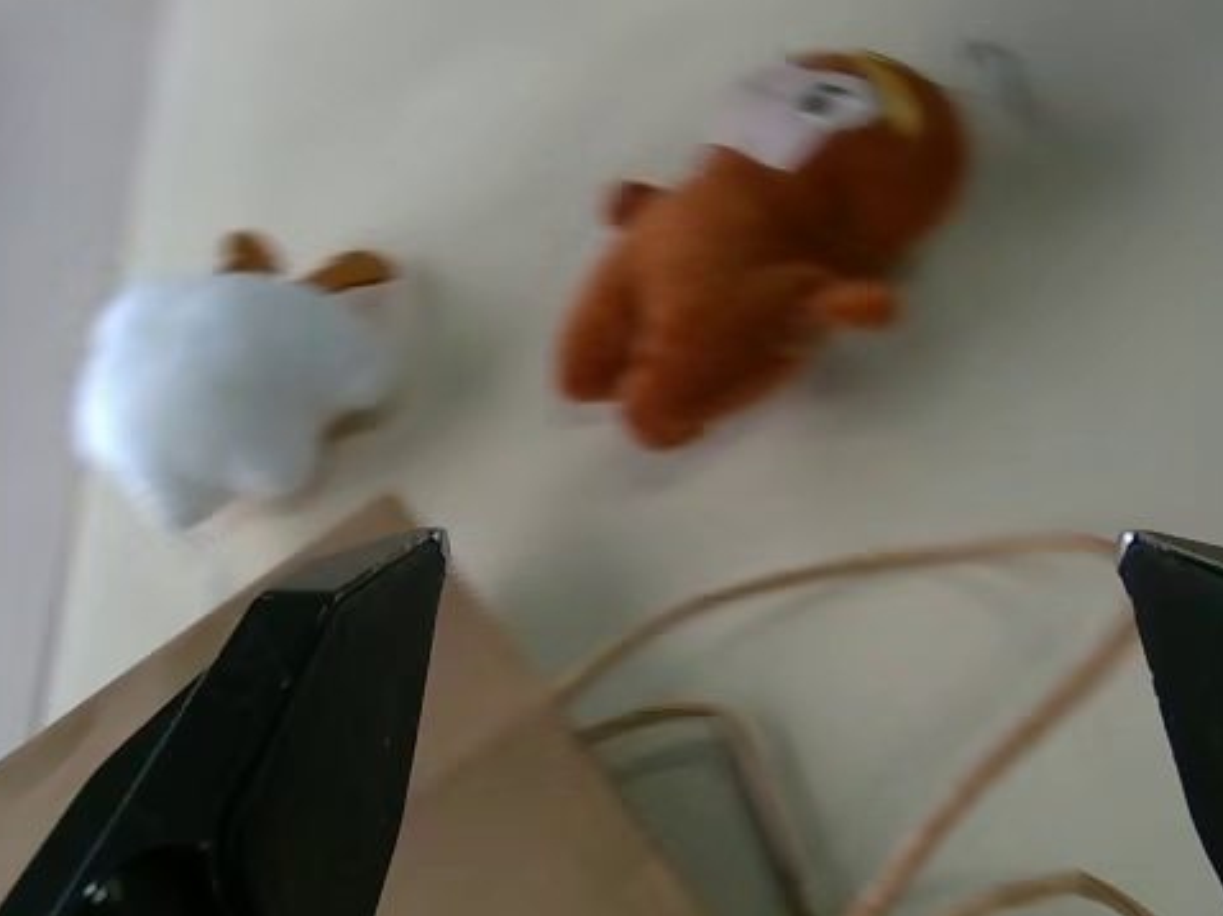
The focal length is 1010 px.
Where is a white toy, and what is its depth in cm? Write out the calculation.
Pixel: (218, 382)
Edges: (81, 452), (359, 317)
Apparent span = √((359 − 81)² + (452 − 317)²) = 309 px
True span ≈ 7.6 cm
Depth = focal length × true span ÷ apparent span = 1010 × 7.6 ÷ 309 = 24.8 cm
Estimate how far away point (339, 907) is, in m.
0.074
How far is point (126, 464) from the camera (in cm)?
23.8
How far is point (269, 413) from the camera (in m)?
0.250
